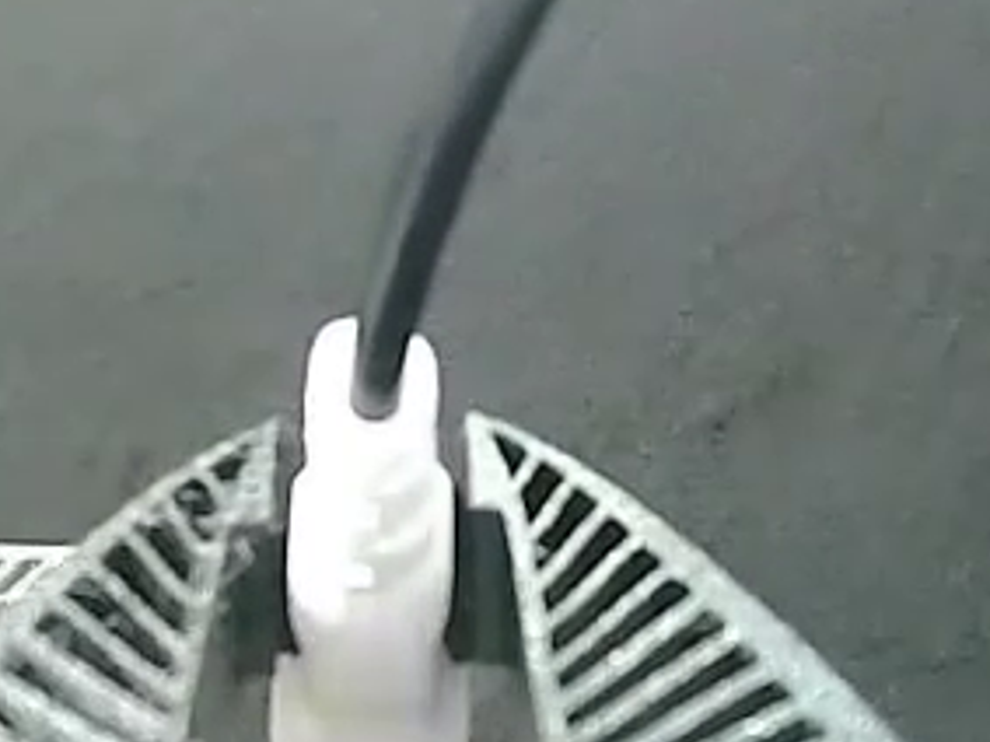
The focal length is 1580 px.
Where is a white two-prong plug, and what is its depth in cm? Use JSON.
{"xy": [362, 624], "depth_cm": 12.0}
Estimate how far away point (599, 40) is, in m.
0.393
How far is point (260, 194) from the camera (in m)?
0.405
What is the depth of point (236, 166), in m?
0.418
